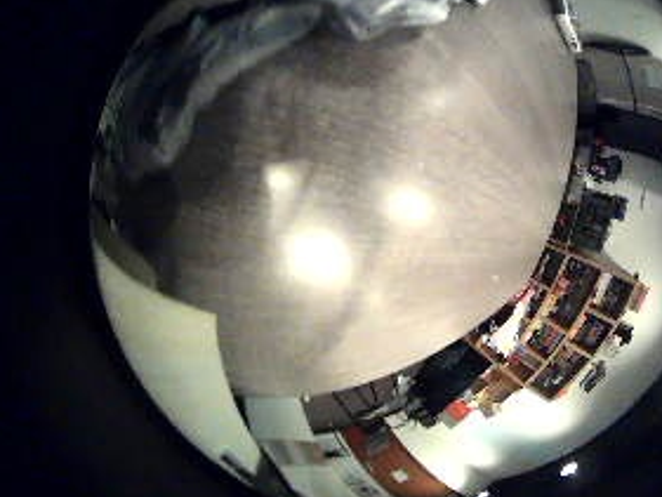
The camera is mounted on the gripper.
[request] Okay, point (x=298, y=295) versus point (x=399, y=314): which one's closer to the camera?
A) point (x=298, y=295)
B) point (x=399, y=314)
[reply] A
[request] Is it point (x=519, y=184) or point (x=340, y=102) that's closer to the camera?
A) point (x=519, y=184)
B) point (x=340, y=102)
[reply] B
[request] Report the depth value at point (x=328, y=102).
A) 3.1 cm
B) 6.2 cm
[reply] B
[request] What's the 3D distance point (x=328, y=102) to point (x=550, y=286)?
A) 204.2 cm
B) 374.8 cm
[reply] A
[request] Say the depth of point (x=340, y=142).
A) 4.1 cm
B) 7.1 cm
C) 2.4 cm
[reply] B
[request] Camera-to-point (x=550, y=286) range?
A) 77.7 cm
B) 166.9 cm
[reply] A
